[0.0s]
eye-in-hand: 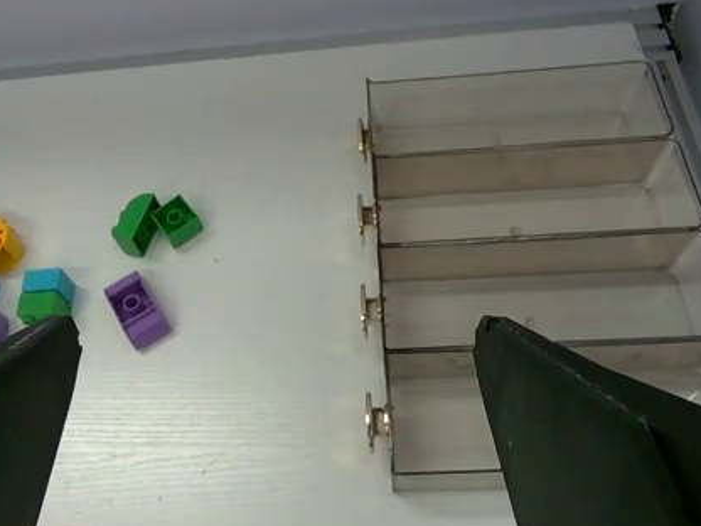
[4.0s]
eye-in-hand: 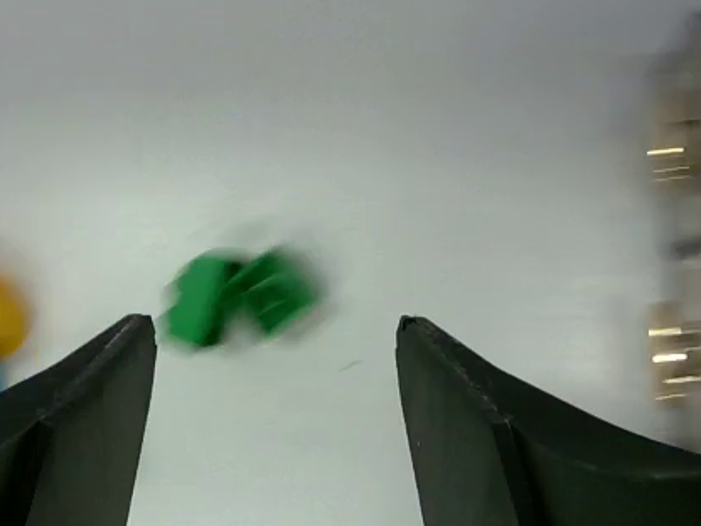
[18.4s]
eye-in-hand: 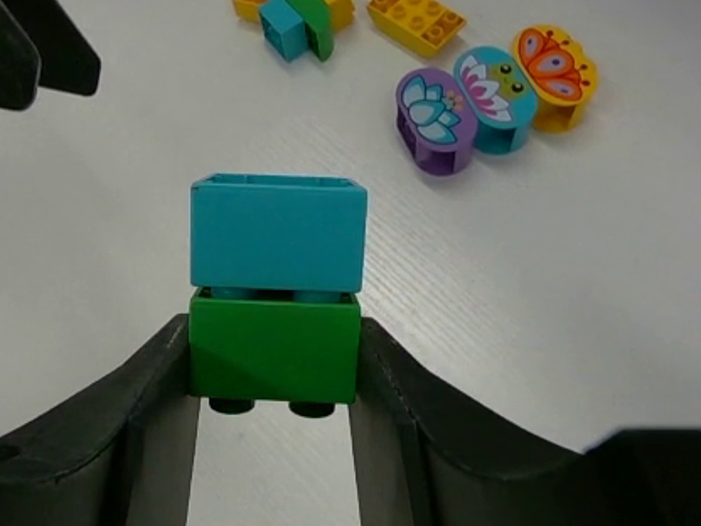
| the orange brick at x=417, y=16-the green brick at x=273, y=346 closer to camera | The green brick |
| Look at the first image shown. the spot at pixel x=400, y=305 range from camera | 21 inches |
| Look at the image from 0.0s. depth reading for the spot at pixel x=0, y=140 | 25 inches |
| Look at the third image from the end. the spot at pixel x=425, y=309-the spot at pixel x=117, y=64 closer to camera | The spot at pixel x=425, y=309 |
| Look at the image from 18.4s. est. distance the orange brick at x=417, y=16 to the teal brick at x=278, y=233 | 15 inches |
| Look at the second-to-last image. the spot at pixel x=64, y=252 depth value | 14 inches |
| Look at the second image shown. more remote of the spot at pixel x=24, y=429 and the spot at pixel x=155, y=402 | The spot at pixel x=155, y=402 |
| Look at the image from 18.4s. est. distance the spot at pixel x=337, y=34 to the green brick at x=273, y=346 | 15 inches |
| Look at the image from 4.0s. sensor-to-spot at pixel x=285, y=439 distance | 13 inches |
